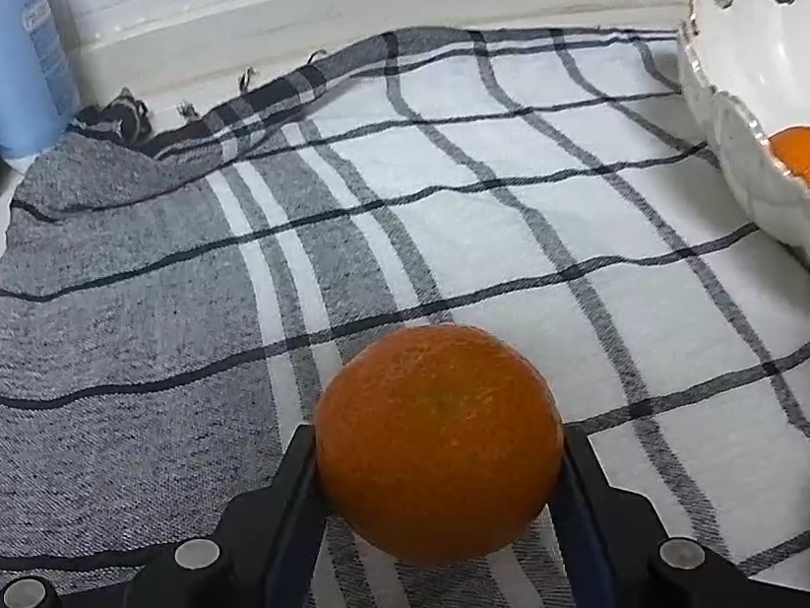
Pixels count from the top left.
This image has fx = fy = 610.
I'm curious how wide the orange at (436,437) is. Tell me briefly. Just about 4.2 centimeters.
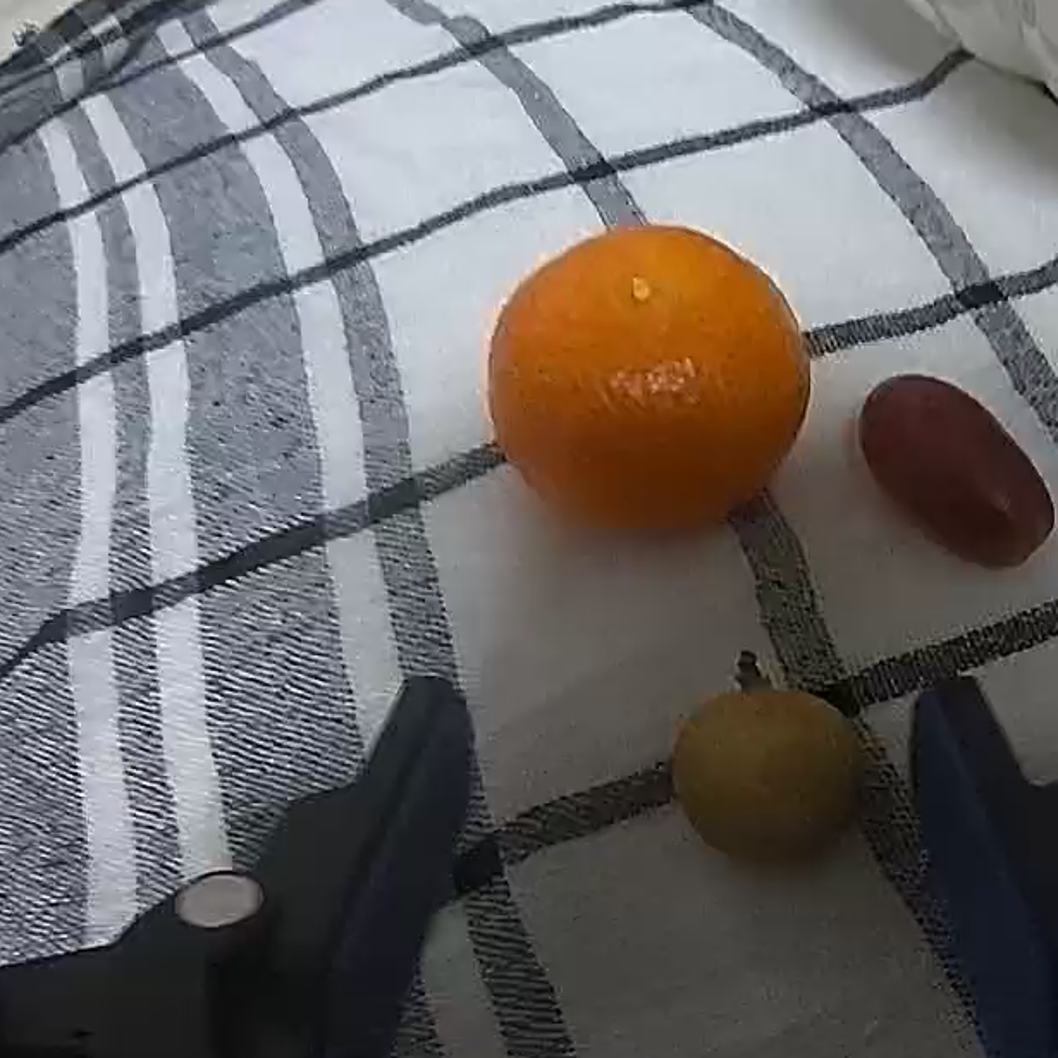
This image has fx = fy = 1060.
I'm curious how wide the tangerine at (647,360) is. Tell me briefly. Just about 4.5 centimeters.
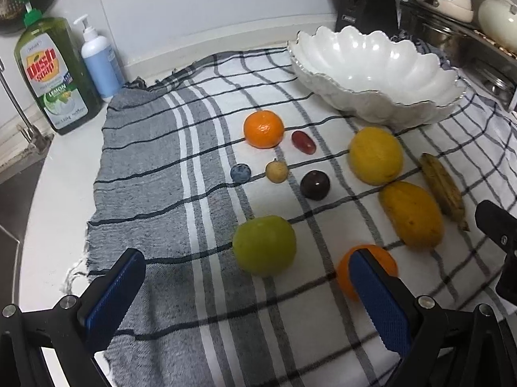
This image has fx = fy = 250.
I'm curious how wide the green apple is. Tell me briefly. Just about 4.6 centimeters.
